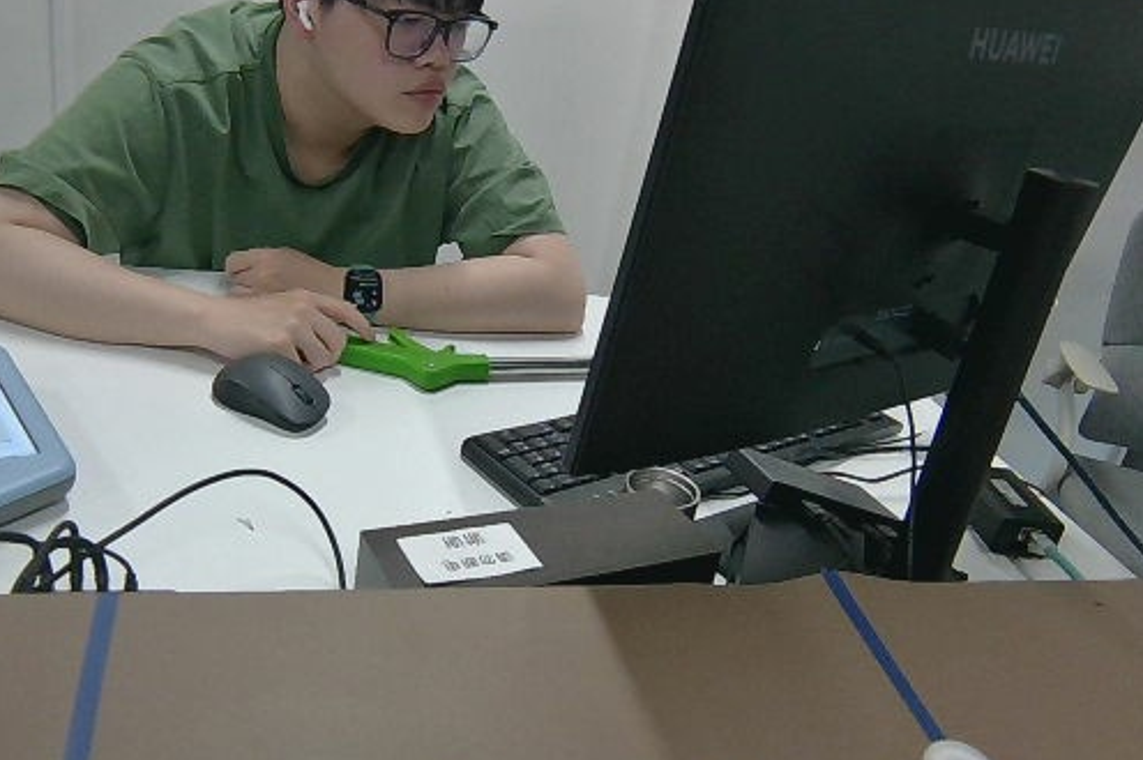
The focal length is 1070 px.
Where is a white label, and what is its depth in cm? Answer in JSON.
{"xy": [485, 551], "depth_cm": 66.3}
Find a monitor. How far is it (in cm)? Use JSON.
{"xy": [904, 116], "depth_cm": 61.4}
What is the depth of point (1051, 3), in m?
0.654
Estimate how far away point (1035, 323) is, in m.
0.661
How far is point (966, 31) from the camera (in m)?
0.611
